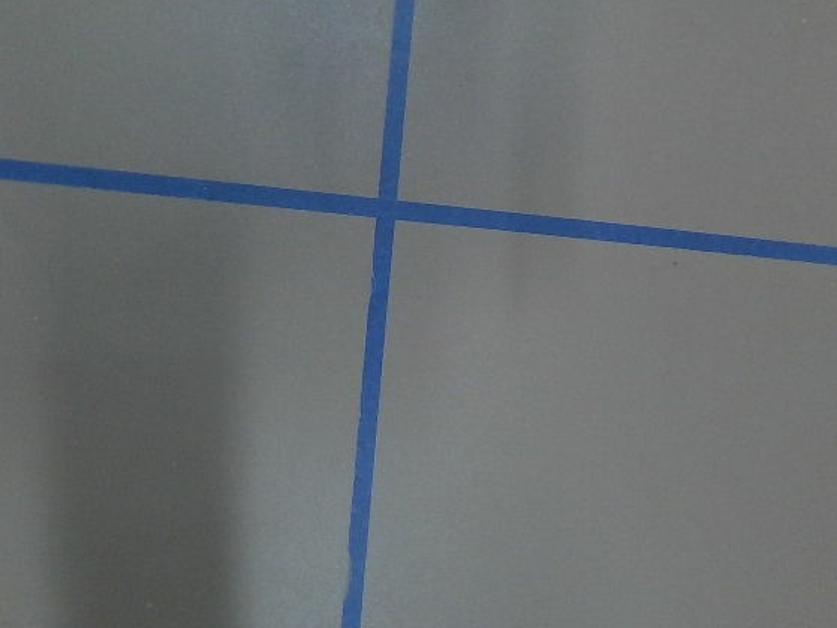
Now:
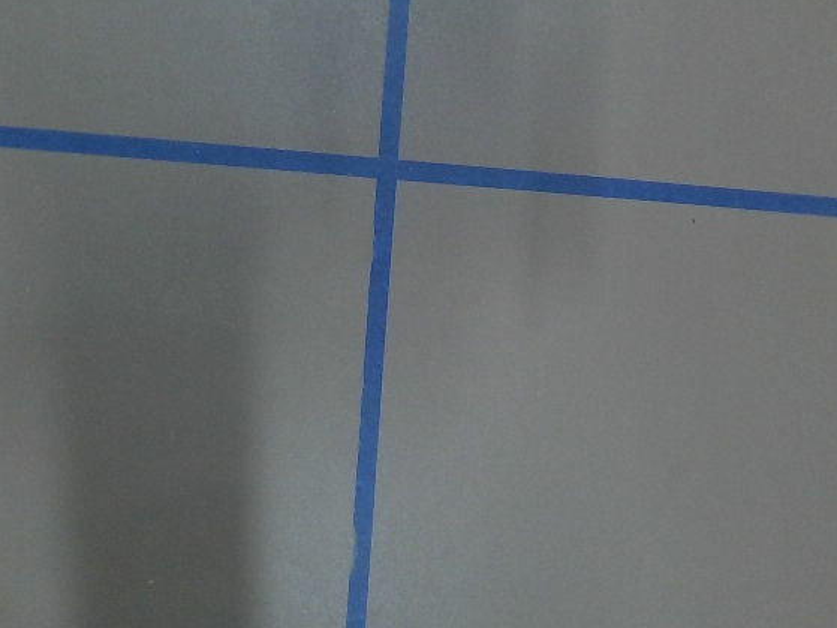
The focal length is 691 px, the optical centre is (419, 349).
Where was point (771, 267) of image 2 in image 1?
[747, 307]
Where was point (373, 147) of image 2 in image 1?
[373, 188]
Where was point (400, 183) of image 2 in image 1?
[398, 222]
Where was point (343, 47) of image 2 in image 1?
[346, 92]
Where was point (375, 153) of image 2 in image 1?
[374, 194]
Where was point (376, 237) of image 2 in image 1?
[374, 274]
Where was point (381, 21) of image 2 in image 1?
[382, 69]
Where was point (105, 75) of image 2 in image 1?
[116, 114]
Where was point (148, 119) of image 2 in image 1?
[157, 157]
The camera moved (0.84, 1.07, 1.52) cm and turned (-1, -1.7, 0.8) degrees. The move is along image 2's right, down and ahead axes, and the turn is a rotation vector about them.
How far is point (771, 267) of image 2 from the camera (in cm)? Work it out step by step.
In image 1: (747, 307)
Lens distortion: small
Corrected for the turn = (747, 307) rotated by (1, 1.7, -0.8) degrees = (772, 289)
Parallax in y = 289 - 267 = 22 px
Pixels from centre = 289 - 349 = -60 px
Depth = (focal length · move down - pixels from centre · move ahead) / parallax = (691 · 1.07 - (-60) · 1.52) / 22 = (739.37 - (-91.2)) / 22 = 830.57 / 22 = 37.8 cm
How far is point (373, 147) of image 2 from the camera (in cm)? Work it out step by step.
In image 1: (373, 188)
Lens distortion: small
Corrected for the turn = (373, 188) rotated by (1, 1.7, -0.8) degrees = (391, 176)
Parallax in y = 176 - 147 = 29 px
Pixels from centre = 176 - 349 = -173 px
Depth = (focal length · move down - pixels from centre · move ahead) / parallax = (691 · 1.07 - (-173) · 1.52) / 29 = (739.37 - (-262.96)) / 29 = 1002.33 / 29 = 34.6 cm
